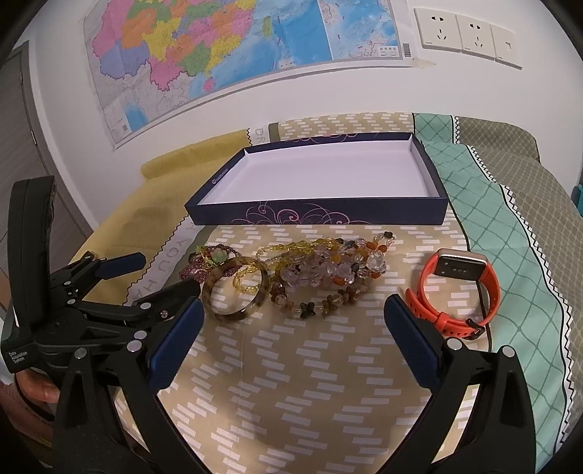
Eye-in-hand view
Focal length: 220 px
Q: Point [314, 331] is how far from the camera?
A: 5.7 inches
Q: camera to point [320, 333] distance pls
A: 5.6 inches
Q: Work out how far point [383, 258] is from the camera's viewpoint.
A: 6.9 inches
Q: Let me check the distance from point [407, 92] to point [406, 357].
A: 17.4 inches
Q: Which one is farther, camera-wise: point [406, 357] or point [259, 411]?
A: point [259, 411]
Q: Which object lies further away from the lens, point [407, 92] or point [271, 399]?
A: point [407, 92]
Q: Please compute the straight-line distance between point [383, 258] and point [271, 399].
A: 5.4 inches
